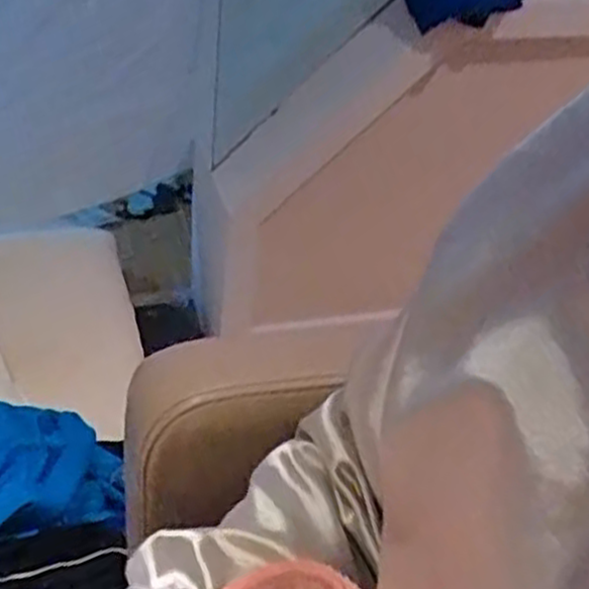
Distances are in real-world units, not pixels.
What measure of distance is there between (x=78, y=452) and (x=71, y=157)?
581 millimetres

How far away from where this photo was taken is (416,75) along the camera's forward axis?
109.0 centimetres

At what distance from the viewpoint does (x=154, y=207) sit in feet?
5.620

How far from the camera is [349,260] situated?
3.942 ft

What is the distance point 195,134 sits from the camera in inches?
53.93

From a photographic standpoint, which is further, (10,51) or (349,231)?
(349,231)

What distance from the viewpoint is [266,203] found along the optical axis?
1.244 metres

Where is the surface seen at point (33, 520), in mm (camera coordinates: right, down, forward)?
(-269, 234, 804)

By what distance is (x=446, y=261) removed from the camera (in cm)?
29.5

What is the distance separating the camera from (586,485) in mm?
241

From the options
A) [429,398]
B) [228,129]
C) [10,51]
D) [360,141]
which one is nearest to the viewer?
[429,398]

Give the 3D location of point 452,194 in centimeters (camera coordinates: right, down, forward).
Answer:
(23.4, -15.0, 121.5)

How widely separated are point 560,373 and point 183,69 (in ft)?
3.251

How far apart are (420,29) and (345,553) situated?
2.799 feet

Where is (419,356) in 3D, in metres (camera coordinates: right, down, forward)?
(0.045, 0.022, 0.291)

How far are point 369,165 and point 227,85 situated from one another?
0.289 m

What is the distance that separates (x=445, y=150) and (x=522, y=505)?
0.977 m

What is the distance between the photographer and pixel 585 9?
116.5 centimetres

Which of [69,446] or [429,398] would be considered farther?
[69,446]

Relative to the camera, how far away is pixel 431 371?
0.943ft

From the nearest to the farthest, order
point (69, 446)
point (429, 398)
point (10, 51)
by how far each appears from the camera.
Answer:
1. point (429, 398)
2. point (69, 446)
3. point (10, 51)

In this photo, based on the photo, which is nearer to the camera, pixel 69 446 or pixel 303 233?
pixel 69 446

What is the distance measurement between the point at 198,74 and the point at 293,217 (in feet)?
0.849
